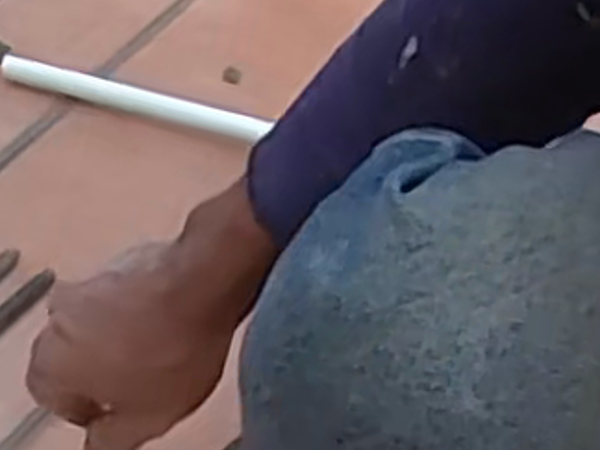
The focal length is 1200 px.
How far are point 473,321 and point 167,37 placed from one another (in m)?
0.806

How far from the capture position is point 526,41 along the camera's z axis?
42.4cm

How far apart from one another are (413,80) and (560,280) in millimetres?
189

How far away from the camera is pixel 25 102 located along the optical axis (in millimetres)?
979

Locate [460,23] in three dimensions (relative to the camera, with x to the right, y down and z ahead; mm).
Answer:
(56, -70, 422)

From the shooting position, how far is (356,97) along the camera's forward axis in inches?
18.23

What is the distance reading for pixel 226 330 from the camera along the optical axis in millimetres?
522

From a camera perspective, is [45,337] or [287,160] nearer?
[287,160]

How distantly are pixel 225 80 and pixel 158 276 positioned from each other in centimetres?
50.1

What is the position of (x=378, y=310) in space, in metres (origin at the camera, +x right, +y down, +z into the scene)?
(0.018, 0.020, 0.282)

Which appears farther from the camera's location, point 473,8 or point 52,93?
point 52,93

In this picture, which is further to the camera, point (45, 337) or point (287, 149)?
point (45, 337)

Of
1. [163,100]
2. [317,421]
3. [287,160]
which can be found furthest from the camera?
[163,100]

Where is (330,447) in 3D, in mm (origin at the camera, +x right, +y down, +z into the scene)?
(7, 54, 297)

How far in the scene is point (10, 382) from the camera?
805 mm

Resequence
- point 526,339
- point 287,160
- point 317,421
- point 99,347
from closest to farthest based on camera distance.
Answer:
point 526,339 < point 317,421 < point 287,160 < point 99,347

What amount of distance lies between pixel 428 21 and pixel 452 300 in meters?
0.185

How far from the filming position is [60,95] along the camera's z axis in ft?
3.203

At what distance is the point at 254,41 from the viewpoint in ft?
3.425

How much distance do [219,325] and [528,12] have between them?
19.4 cm

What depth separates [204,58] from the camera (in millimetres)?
1031

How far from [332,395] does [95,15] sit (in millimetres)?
854

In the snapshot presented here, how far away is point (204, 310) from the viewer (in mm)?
514
